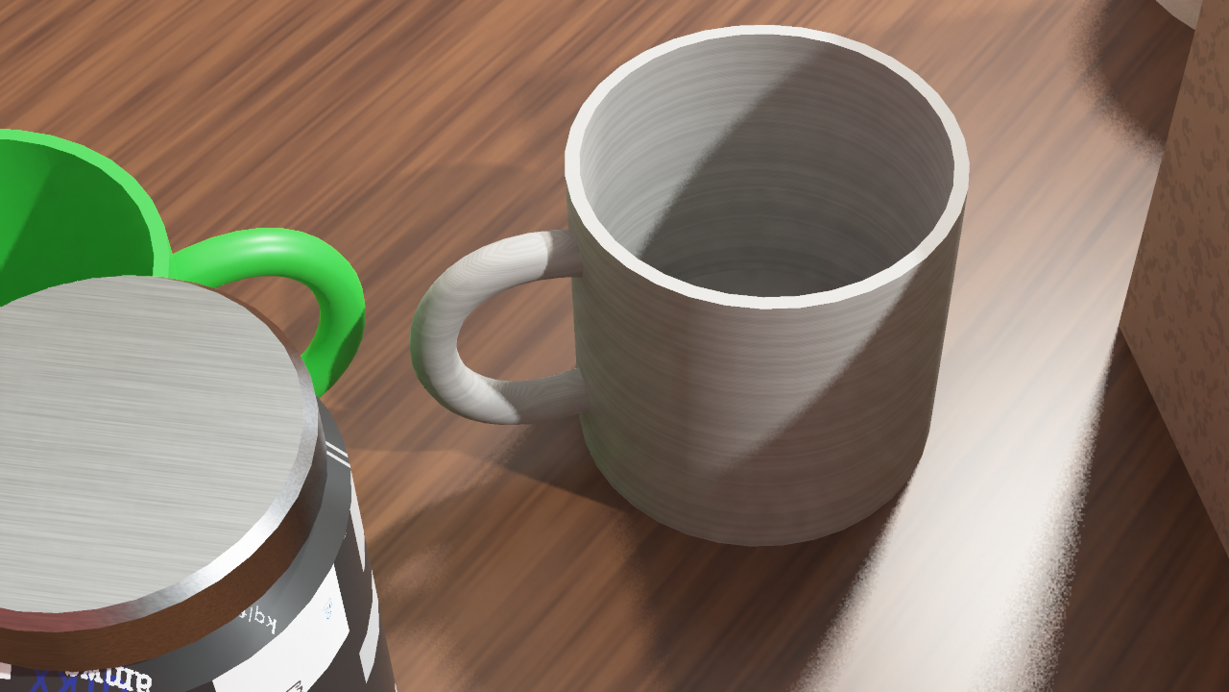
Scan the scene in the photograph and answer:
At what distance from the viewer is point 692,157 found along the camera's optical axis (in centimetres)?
45.3

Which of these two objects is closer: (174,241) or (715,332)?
(715,332)

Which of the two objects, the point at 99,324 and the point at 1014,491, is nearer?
the point at 99,324

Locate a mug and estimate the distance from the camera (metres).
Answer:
(747,213), 0.470 metres

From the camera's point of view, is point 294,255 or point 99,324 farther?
point 294,255

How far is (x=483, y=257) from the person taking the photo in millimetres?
401

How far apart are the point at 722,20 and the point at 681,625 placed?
198 mm

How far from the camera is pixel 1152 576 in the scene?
43.0 centimetres

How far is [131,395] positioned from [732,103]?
0.579 ft

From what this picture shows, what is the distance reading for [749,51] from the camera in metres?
0.432

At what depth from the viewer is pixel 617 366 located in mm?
412

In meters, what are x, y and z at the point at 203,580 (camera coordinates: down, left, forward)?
(0.034, 0.061, 0.292)

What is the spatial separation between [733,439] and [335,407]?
0.106m

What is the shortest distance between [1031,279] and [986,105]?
0.063 m

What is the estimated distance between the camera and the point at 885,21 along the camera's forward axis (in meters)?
0.550

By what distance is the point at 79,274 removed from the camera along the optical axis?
1.441ft

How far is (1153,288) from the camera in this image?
0.451m

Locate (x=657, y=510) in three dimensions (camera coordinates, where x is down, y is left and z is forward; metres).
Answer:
(0.037, -0.009, 0.439)
